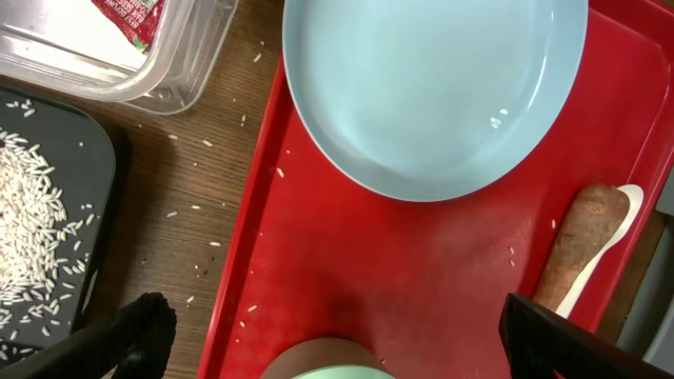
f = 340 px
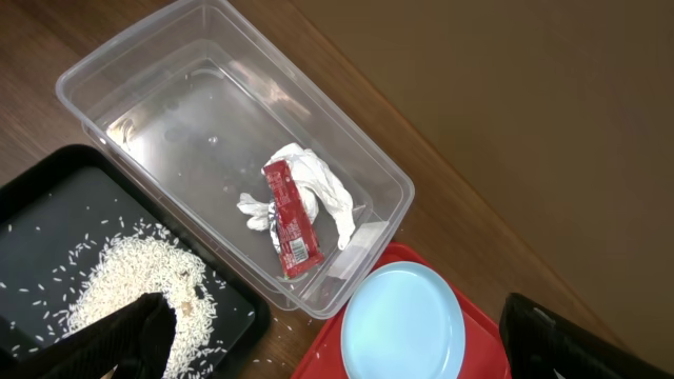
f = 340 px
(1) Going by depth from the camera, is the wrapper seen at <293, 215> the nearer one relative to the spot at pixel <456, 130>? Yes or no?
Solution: Yes.
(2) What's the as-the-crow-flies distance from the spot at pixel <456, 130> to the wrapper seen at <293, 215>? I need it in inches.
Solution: 10.9 inches.
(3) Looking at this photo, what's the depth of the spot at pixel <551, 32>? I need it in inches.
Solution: 13.5 inches.
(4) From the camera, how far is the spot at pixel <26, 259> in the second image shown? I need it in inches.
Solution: 12.8 inches.
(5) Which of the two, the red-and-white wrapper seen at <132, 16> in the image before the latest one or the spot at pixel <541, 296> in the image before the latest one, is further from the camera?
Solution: The spot at pixel <541, 296> in the image before the latest one.
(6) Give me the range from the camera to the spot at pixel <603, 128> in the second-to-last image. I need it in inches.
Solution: 10.1 inches.
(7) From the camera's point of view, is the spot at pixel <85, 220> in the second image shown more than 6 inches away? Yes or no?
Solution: Yes.
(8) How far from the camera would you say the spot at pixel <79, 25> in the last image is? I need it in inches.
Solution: 15.5 inches.
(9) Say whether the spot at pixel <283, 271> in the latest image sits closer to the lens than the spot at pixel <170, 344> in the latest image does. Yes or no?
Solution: No.
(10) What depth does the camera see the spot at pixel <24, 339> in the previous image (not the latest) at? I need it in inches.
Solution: 8.2 inches.
